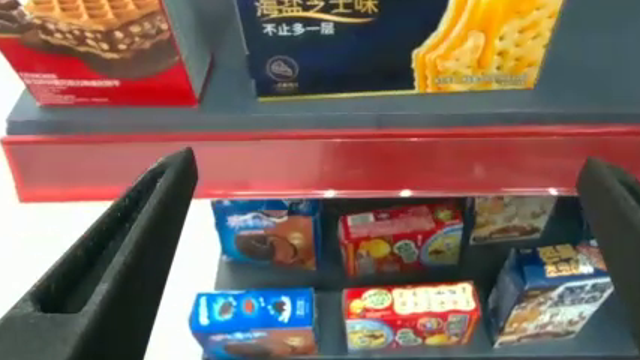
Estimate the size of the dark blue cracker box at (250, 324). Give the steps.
Real size ≈ 12.9 cm
Edge pixels: (191, 327), (314, 322)
Apparent size = √((314 − 191)² + (327 − 322)²) = 123 px
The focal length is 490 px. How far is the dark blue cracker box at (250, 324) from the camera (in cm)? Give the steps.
Depth = focal length × real size / apparent size = 490 × 12.9 / 123 = 51.4 cm
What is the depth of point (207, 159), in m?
0.269
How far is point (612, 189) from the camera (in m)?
0.110
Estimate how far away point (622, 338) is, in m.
0.566
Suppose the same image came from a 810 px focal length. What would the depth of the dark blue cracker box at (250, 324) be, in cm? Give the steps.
Depth = focal length × real size / apparent size = 810 × 12.9 / 123 = 85.0 cm
